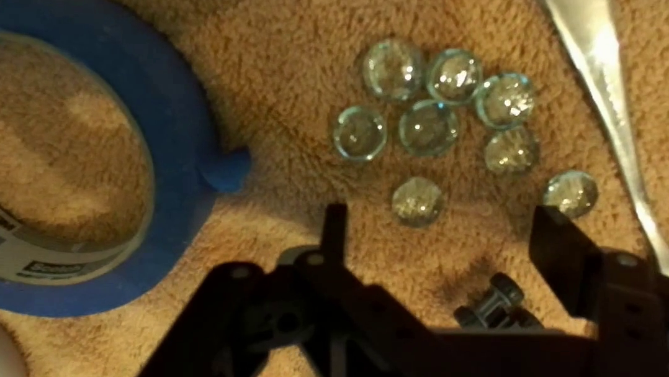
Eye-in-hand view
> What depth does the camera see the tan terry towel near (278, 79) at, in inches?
5.9
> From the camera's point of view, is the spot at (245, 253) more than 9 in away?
No
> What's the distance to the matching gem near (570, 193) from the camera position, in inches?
6.3
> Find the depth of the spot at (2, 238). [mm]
166
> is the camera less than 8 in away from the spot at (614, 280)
Yes
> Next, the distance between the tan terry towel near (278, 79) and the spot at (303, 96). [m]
0.010
